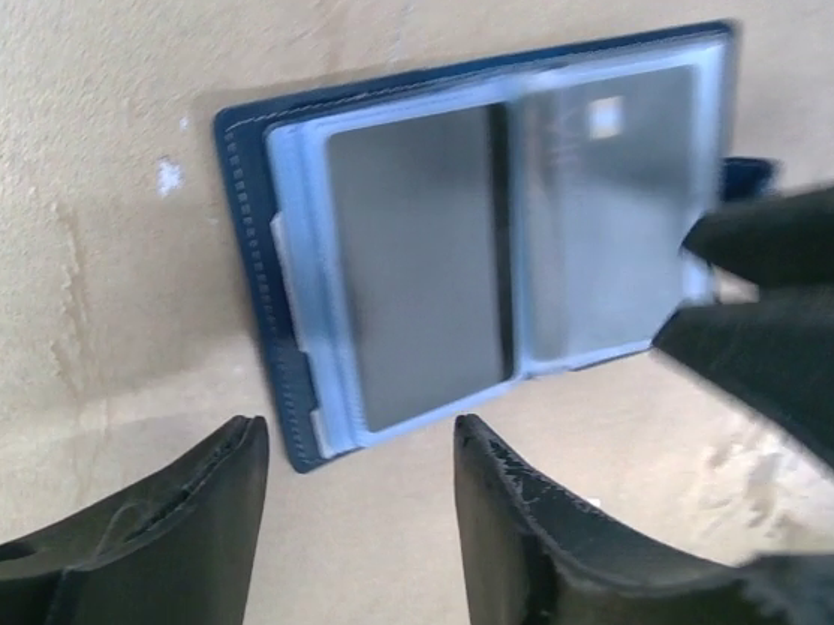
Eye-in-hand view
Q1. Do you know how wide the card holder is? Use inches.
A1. 3.8 in

